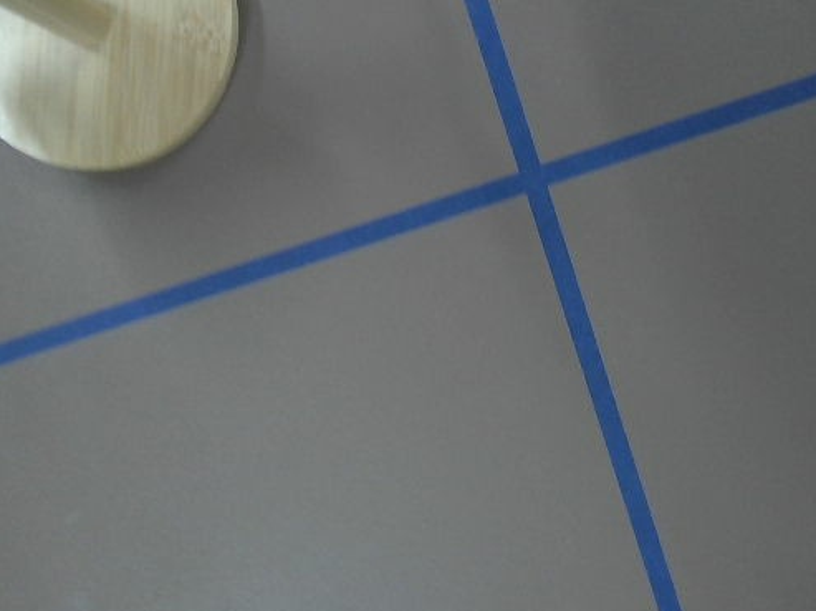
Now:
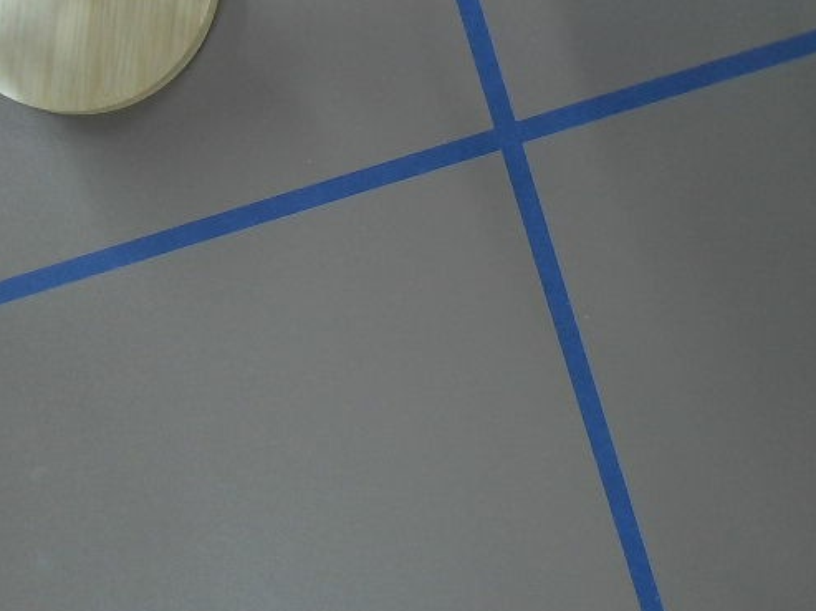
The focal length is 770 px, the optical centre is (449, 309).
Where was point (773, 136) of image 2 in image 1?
[807, 172]
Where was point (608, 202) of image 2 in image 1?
[636, 245]
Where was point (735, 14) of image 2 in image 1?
[766, 47]
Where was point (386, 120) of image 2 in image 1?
[408, 166]
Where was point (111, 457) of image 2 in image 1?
[143, 508]
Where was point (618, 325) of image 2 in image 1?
[648, 369]
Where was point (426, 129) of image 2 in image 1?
[449, 175]
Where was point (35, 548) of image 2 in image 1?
[72, 598]
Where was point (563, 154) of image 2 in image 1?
[590, 197]
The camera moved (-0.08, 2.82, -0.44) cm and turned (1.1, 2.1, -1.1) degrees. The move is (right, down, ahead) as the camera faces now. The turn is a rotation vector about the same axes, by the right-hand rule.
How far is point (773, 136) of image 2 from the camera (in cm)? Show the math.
In image 1: (807, 172)
Lens distortion: small
With the camera's turn undone = (807, 172) rotated by (-1.1, -2.1, 1.1) degrees = (775, 196)
Parallax in y = 196 - 136 = 60 px
Pixels from centre = 196 - 309 = -113 px
Depth = (focal length * move down - pixels from centre * move ahead) / parallax = (770 * 2.82 - (-113) * (-0.44)) / 60 = (2171.4 - 49.72) / 60 = 2121.68 / 60 = 35.4 cm
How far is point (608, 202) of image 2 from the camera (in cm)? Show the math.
In image 1: (636, 245)
Lens distortion: small
With the camera's turn undone = (636, 245) rotated by (-1.1, -2.1, 1.1) degrees = (607, 264)
Parallax in y = 264 - 202 = 62 px
Pixels from centre = 264 - 309 = -45 px
Depth = (focal length * move down - pixels from centre * move ahead) / parallax = (770 * 2.82 - (-45) * (-0.44)) / 62 = (2171.4 - 19.8) / 62 = 2151.6 / 62 = 34.7 cm
